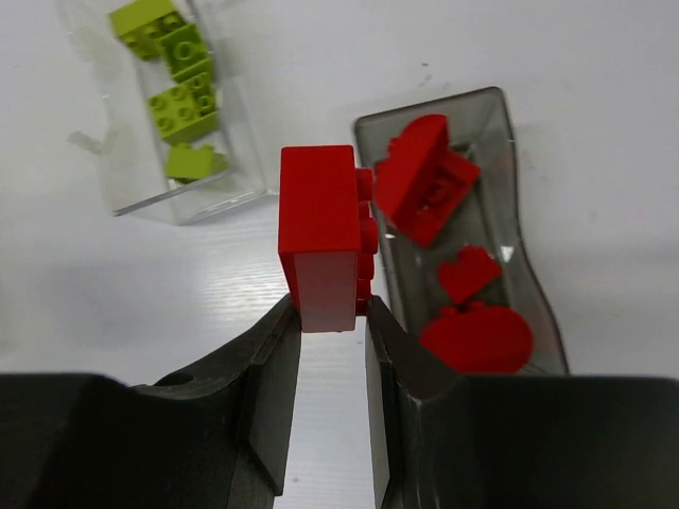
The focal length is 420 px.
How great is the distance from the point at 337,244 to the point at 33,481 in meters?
0.072

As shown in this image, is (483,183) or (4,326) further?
(4,326)

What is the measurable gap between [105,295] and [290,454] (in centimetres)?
17.4

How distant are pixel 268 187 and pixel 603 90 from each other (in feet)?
0.758

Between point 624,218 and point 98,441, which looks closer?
point 98,441

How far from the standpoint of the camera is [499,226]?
26.7 cm

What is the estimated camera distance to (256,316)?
0.285 metres

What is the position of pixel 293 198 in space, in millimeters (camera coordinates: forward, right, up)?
(100, -13, 13)

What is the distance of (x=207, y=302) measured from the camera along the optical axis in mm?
290

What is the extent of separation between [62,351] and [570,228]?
364 mm

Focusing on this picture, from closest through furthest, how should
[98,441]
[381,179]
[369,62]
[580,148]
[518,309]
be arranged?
1. [98,441]
2. [381,179]
3. [518,309]
4. [580,148]
5. [369,62]

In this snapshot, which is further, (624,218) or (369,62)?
(369,62)

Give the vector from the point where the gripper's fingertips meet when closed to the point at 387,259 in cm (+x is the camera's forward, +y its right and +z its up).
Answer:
(12.7, 3.2, 1.4)

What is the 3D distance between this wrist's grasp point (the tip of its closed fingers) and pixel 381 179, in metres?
0.096

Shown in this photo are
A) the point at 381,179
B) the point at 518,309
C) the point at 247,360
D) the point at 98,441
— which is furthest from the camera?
the point at 518,309

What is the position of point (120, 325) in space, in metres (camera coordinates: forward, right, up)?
(0.297, -0.164, -0.053)

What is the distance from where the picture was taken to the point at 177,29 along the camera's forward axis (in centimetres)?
28.7

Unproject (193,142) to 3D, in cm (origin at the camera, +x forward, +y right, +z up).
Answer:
(30.2, -11.3, 7.9)

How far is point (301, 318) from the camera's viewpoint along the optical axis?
0.137 metres

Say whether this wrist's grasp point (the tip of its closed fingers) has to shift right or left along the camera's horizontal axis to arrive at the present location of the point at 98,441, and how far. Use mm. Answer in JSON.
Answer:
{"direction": "left", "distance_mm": 16}

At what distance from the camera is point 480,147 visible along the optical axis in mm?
271

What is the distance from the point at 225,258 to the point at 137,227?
0.073 m

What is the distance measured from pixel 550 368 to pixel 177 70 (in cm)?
30.0

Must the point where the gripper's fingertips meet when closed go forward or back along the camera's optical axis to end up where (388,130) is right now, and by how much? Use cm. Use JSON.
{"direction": "forward", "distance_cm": 7.7}

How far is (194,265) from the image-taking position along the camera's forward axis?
0.965ft

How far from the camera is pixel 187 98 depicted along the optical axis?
0.281 m

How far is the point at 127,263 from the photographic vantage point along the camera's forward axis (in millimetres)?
301
